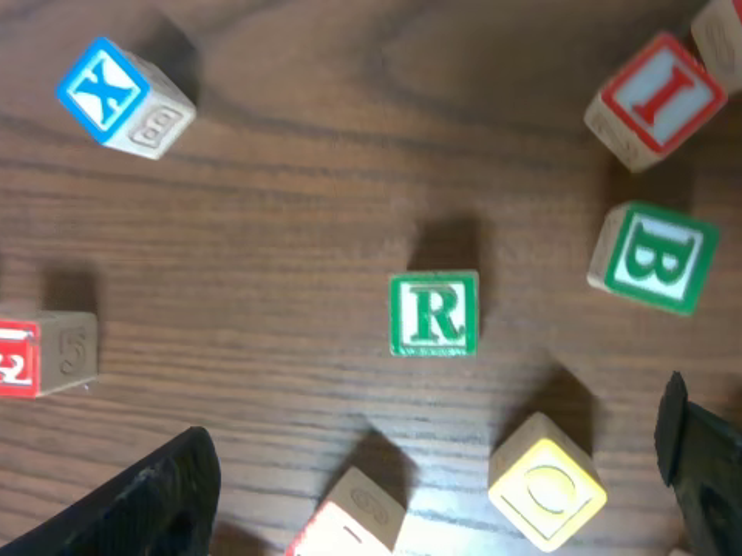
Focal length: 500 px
If a robot used the green block at 433,295's position as its estimate of where the blue-topped cube at 133,110 is, which way would that estimate be off in the image, right or left?
right

If the yellow-faced cube at 546,488 is tapped gently on its left side as the camera sees it, so it shifts a bit, are the blue-topped cube at 133,110 and the yellow-faced cube at 546,488 further apart or closer together afterwards?
further apart

Quick one, camera's view: which side of the yellow-faced cube at 546,488 is closer to the gripper, left or right?
left

